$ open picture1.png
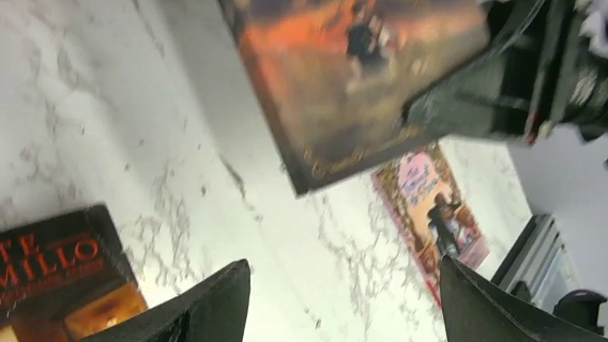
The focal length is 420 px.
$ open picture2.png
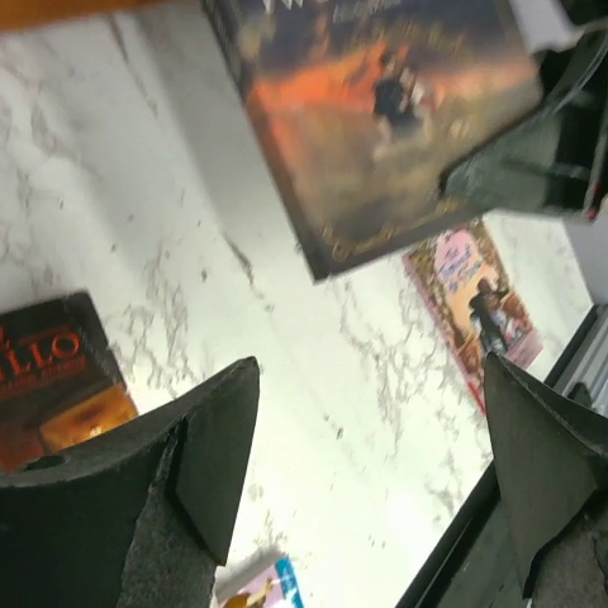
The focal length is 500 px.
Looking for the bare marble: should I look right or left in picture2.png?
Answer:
left
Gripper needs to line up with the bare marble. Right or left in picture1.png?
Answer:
left
